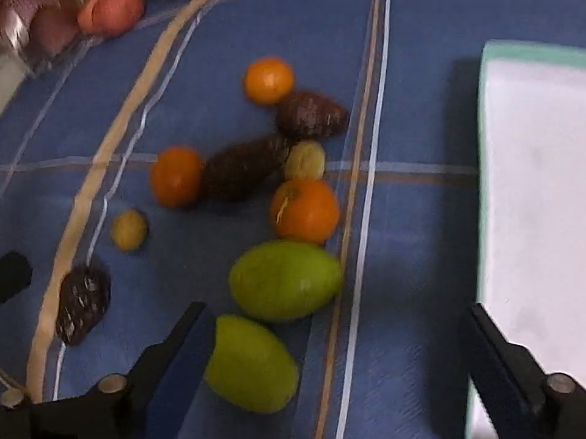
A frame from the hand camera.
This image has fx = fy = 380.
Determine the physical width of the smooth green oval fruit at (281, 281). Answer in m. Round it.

roughly 0.04 metres

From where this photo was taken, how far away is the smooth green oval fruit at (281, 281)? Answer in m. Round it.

roughly 0.16 metres

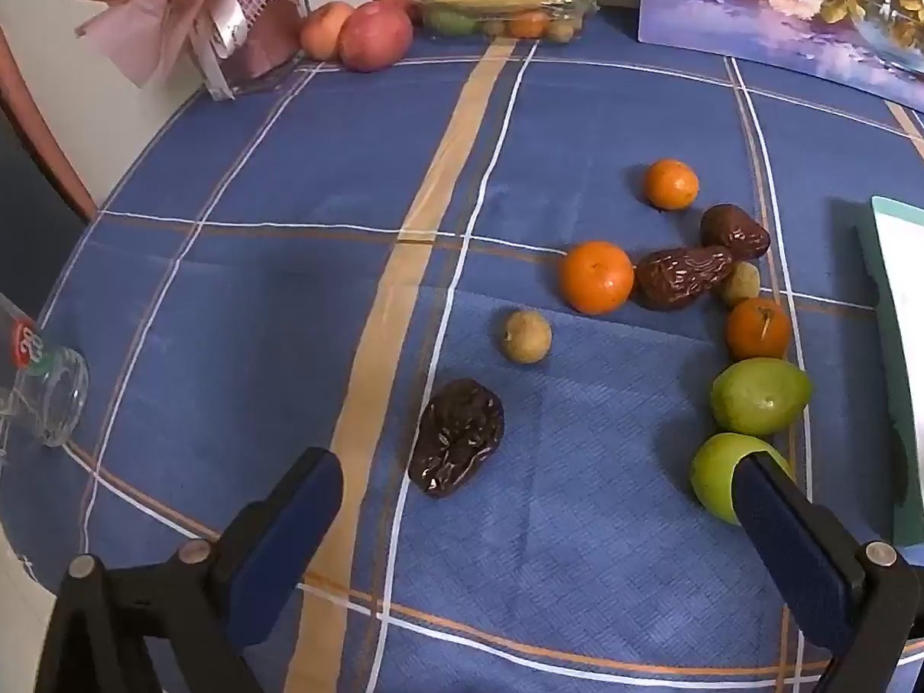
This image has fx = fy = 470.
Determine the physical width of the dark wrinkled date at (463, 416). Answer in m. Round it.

roughly 0.03 metres

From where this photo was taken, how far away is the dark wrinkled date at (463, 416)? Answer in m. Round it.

roughly 0.20 metres

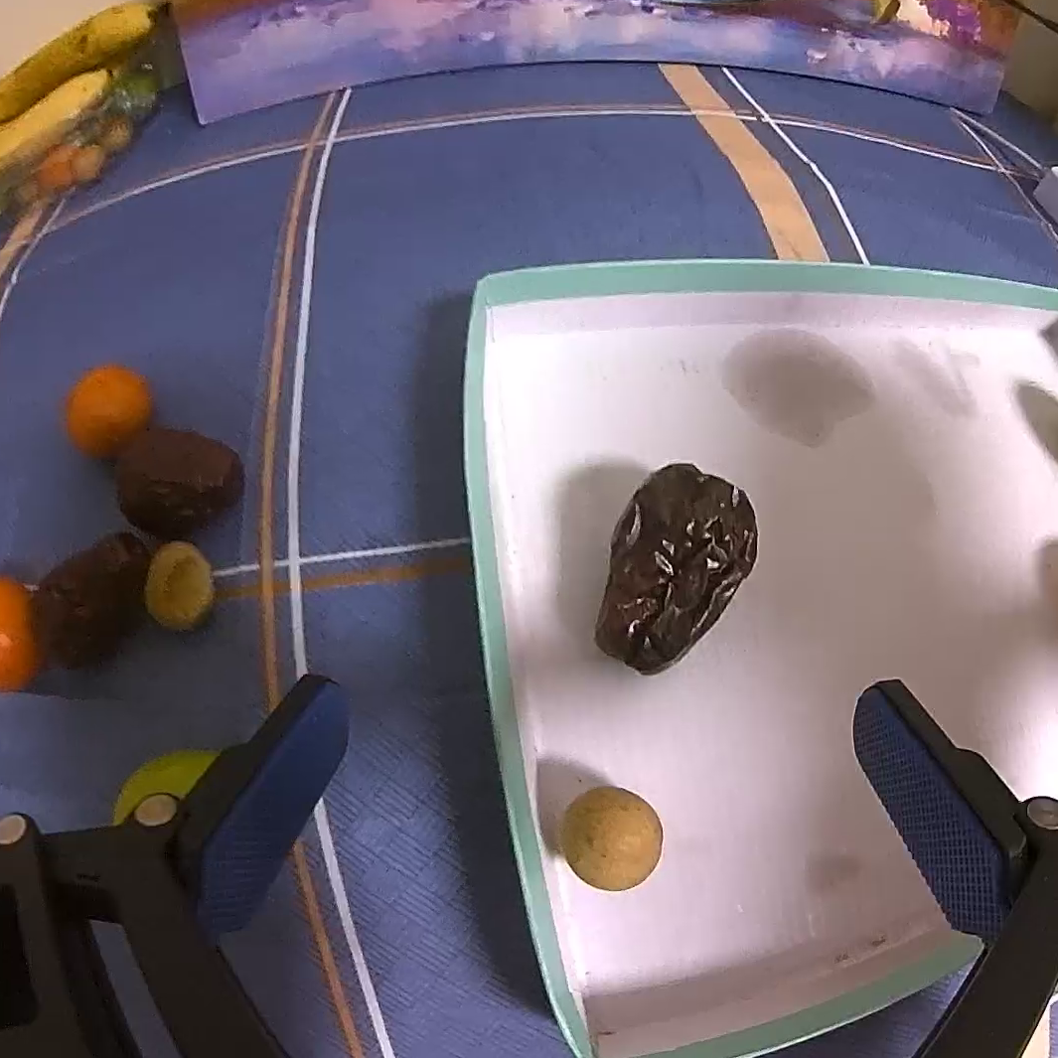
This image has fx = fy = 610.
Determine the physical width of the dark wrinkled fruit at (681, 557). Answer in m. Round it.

roughly 0.03 metres

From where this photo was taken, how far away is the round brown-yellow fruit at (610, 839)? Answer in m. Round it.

roughly 0.13 metres

